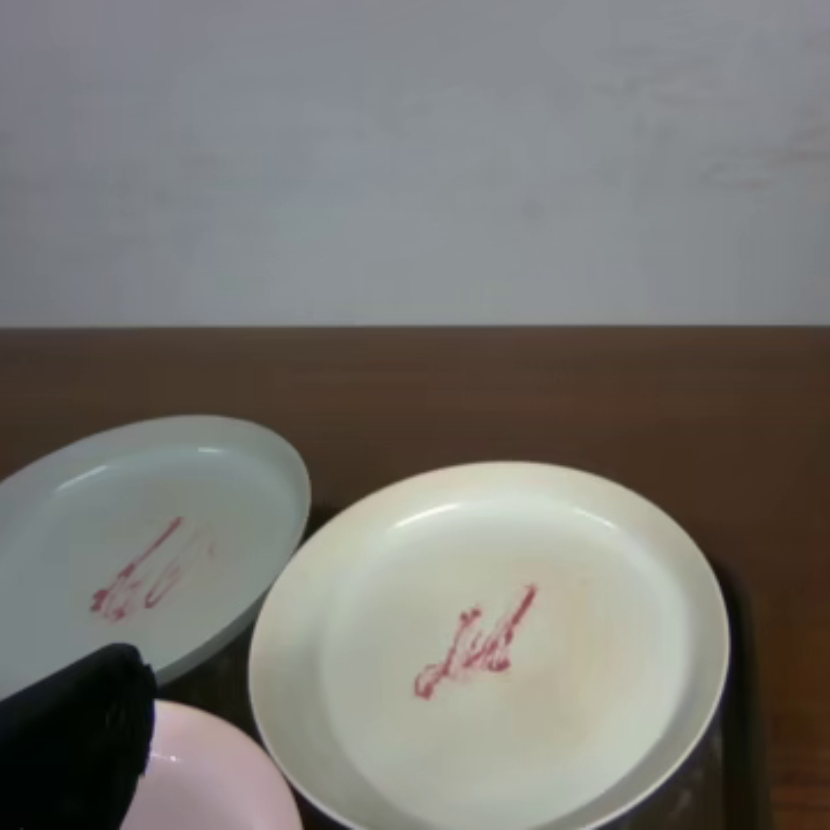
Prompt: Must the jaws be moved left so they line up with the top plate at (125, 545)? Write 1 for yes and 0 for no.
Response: 1

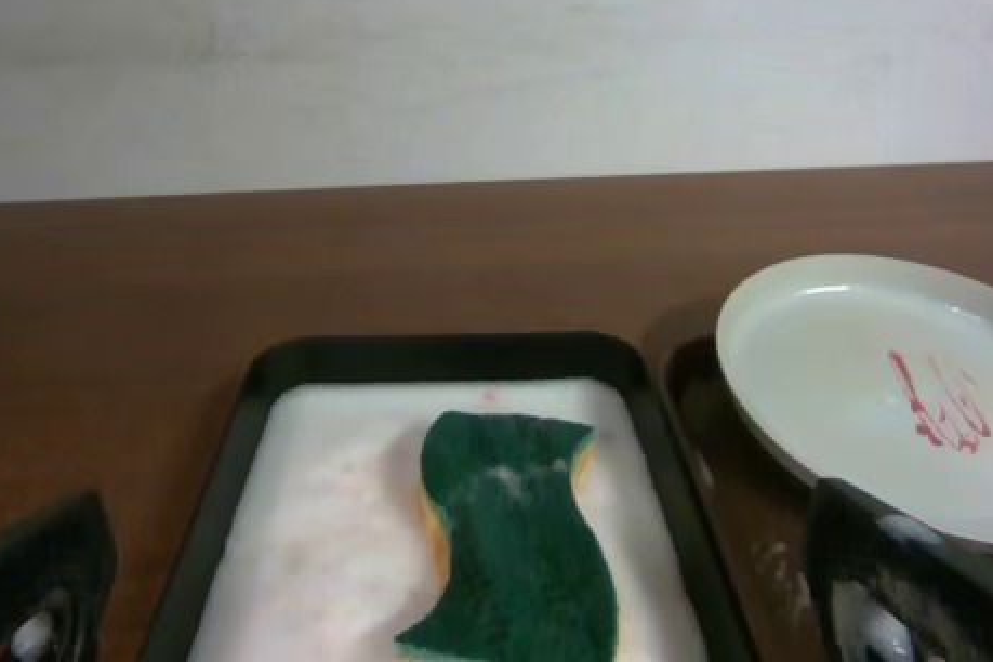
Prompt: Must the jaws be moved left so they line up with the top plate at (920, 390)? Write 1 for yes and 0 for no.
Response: 0

